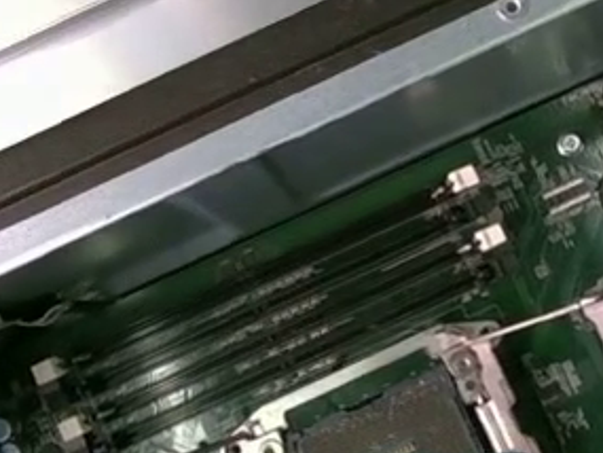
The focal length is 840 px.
Prompt: Could you check if the spot at pixel [329, 32] is closer to the camera than 30 centimeters? (Y/N)
Response: Y.

Prompt: Could you check if the spot at pixel [100, 22] is closer to the camera than 40 centimeters? (Y/N)
Response: Y.

Prompt: Could you check if the spot at pixel [3, 437] is closer to the camera than 17 centimeters? (Y/N)
Response: N.

Prompt: Could you check if the spot at pixel [455, 134] is closer to the camera than 20 centimeters? (Y/N)
Response: N.

Prompt: Could you check if the spot at pixel [451, 24] is closer to the camera than 6 centimeters? (Y/N)
Response: N.

Prompt: Could you check if the spot at pixel [436, 339] is closer to the camera than 50 centimeters? (Y/N)
Response: Y.

